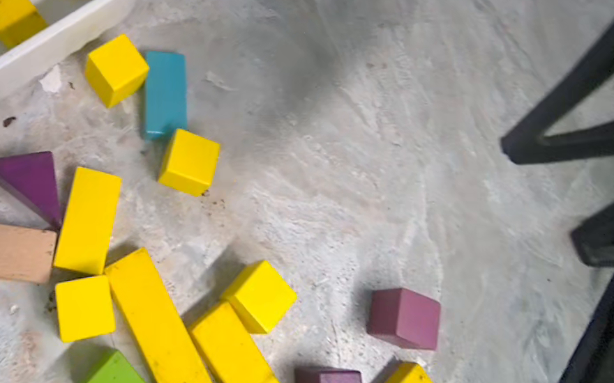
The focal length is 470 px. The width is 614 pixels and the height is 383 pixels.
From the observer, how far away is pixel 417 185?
409 mm

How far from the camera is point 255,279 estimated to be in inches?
11.56

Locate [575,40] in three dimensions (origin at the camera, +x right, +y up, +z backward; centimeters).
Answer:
(24.0, 13.9, -54.3)

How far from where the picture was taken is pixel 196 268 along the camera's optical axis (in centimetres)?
30.6

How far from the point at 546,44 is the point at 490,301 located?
24.9 centimetres

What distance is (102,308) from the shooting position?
0.801ft

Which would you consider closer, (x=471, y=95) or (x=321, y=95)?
(x=321, y=95)

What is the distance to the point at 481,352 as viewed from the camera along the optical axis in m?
0.399

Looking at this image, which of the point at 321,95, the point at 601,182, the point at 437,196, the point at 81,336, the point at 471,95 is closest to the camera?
the point at 81,336

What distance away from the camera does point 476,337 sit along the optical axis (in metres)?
0.400

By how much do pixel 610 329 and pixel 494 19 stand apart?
0.257m

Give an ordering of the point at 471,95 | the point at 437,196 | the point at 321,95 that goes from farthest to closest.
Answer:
1. the point at 471,95
2. the point at 437,196
3. the point at 321,95

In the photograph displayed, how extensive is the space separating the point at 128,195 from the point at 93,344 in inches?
3.53

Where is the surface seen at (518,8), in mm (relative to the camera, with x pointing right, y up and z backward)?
(186, 164, -520)

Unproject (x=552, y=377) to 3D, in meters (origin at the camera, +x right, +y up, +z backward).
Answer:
(0.165, -0.124, -0.423)

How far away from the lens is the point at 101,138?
0.292 meters

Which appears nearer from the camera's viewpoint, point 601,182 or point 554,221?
point 554,221

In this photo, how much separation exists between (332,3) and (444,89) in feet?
0.383

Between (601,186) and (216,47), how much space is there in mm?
354

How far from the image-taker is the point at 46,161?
0.803 feet

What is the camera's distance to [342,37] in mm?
412

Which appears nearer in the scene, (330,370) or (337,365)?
(330,370)

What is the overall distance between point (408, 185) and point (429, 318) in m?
0.100
